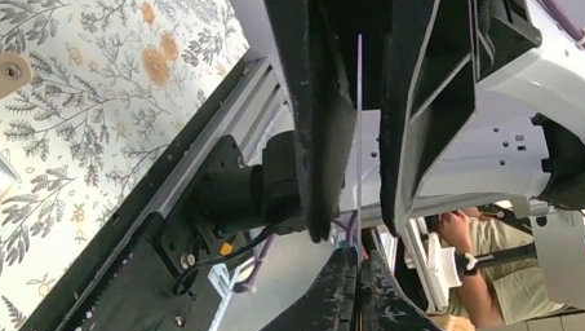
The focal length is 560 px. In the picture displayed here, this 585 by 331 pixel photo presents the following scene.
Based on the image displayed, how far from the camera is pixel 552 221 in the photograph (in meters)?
1.091

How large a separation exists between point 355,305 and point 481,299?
1.755 metres

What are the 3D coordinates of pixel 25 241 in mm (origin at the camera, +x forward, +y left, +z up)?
(383, 172, -50)

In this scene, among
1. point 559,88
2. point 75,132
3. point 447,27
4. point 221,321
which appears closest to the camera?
point 447,27

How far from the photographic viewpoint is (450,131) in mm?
202

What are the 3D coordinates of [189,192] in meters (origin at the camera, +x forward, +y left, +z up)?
(0.552, 0.097, -0.026)

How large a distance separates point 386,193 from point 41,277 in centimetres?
30.5

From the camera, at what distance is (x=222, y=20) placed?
730 mm

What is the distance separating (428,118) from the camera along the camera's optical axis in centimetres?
19.7

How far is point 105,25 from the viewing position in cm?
51.3

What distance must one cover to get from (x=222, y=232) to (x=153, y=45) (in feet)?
0.644

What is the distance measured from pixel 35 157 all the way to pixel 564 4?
0.622 meters

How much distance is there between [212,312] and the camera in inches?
21.60

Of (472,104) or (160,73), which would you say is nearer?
(472,104)

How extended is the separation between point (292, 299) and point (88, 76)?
0.380m

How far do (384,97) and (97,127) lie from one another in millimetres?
357

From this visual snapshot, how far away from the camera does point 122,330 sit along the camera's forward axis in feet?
1.441

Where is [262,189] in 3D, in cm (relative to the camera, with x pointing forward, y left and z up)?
(54.0, 2.6, -2.3)

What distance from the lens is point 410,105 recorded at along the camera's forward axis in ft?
0.551

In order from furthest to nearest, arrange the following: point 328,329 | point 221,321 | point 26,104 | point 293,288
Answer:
point 293,288 > point 221,321 > point 26,104 > point 328,329

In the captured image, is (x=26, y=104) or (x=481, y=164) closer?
(x=26, y=104)

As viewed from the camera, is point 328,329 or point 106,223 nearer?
point 328,329

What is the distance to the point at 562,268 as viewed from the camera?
42.99 inches
